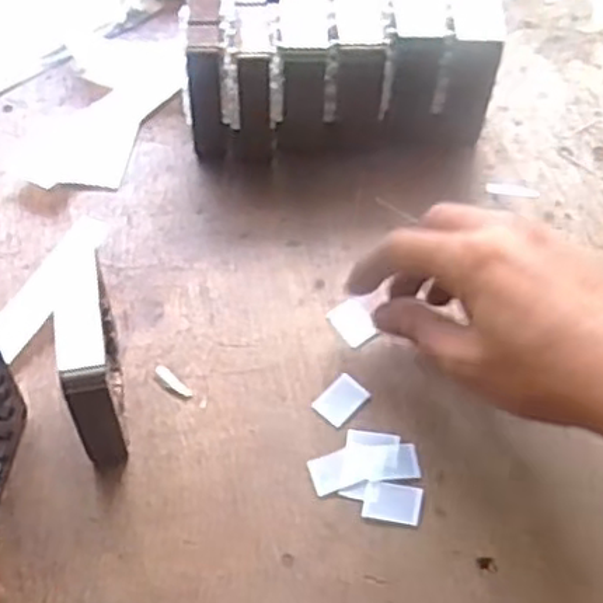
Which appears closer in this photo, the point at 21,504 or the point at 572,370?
the point at 572,370

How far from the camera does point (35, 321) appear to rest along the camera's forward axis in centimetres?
43.2

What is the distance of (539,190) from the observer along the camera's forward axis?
509mm

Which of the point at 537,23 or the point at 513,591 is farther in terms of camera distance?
the point at 537,23

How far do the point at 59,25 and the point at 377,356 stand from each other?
32.8 centimetres

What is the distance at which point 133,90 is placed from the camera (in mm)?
552

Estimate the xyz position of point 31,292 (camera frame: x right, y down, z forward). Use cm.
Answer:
(-14.1, -0.5, 44.2)

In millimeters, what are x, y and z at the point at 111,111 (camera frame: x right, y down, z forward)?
(-119, -119, 539)

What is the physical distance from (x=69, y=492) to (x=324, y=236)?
200mm

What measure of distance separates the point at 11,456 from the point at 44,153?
20.1 cm

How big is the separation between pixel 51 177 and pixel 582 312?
315mm

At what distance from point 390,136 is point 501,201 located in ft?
0.252

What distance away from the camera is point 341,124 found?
20.02 inches

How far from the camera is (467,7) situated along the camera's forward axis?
48.9 cm

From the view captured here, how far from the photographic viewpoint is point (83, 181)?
0.500 m

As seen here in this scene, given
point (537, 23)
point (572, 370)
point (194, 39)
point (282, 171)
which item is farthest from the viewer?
point (537, 23)

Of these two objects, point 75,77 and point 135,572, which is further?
point 75,77

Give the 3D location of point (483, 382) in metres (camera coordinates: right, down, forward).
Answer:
(0.075, 0.033, 0.347)

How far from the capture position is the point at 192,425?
409 mm

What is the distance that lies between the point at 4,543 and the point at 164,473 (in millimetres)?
76

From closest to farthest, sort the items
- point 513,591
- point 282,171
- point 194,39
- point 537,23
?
point 513,591
point 194,39
point 282,171
point 537,23

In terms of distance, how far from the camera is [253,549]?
373 millimetres

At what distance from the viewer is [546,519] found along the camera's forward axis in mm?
383
